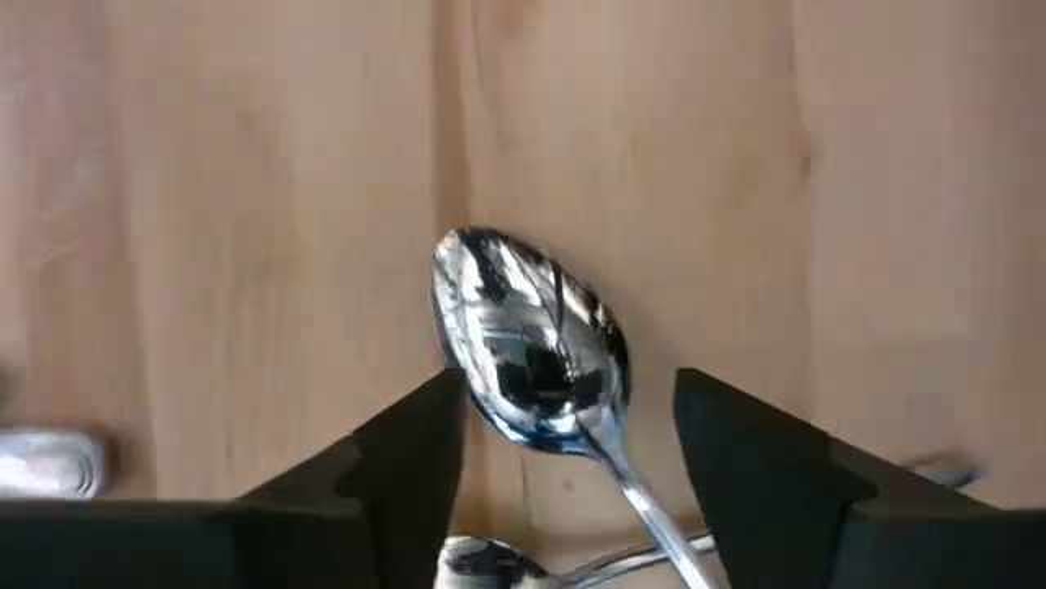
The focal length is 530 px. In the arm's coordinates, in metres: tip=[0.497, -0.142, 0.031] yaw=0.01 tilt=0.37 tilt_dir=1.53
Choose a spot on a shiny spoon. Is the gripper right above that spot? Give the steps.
Shiny spoon: at (531, 346)
Going straight down, the gripper lands at: (568, 379)
Offset right in the image ~ -0.009 m
Offset up in the image ~ 0.008 m
Image right, in the arm's axes = (cos(yaw), sin(yaw)) = (cos(0.01), sin(0.01)) = (1.000, 0.010)
Image up, in the arm's axes = (-sin(yaw), cos(yaw)) = (-0.010, 1.000)
Move = offset right * image right + offset up * image up = -0.009 * (1.000, 0.010) + 0.008 * (-0.010, 1.000) = (-0.009, 0.008) m
Goal = tip + move = (0.497, -0.142) + (-0.009, 0.008) = (0.488, -0.134) m
Length of the move = sqrt((-0.009)**2 + 0.008**2) = 0.012 m
Lined up (within 0.02 m)? 0.012 < 0.02, so yes
